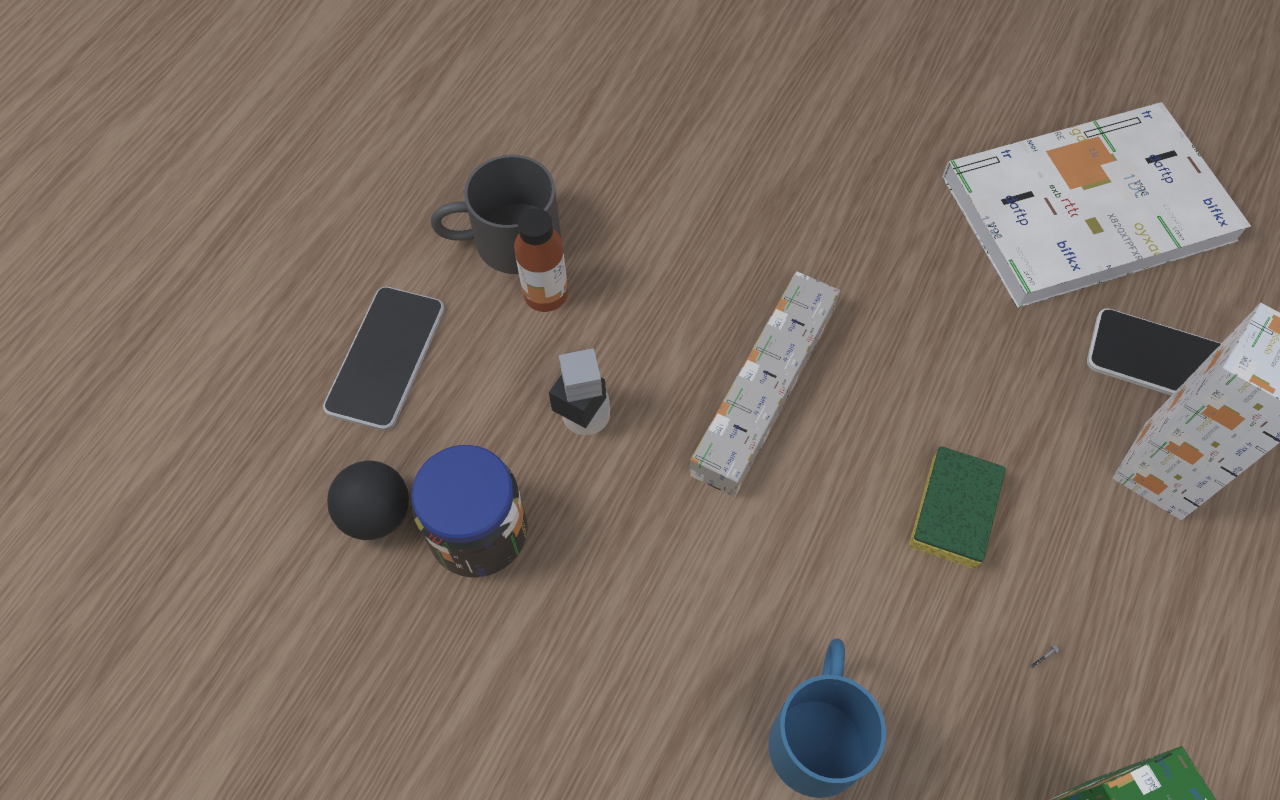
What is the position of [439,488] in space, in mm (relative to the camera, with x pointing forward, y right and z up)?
(842, -157, -69)

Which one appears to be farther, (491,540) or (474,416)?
(474,416)

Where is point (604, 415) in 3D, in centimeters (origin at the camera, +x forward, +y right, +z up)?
(95.2, -3.1, -1.4)

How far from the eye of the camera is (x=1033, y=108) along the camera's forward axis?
1136 mm

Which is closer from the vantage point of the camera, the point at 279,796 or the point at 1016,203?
the point at 279,796

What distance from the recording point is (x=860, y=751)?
839mm

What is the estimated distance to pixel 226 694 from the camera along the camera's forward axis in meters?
0.866

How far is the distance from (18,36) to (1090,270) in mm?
1161

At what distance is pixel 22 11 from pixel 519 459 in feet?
2.636

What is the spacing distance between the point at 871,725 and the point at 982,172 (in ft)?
1.850

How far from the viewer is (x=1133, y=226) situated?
1036 millimetres

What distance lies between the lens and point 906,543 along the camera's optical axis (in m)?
0.920

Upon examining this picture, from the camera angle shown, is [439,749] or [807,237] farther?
[807,237]

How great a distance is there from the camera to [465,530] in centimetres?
82.6

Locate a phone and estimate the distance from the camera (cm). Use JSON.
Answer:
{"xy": [1145, 351], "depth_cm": 99.4}

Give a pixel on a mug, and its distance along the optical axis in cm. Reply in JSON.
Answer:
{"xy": [827, 731], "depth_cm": 84.6}

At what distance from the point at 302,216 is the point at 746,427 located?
50.0cm

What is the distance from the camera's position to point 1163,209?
1045 millimetres

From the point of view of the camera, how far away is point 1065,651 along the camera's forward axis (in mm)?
877
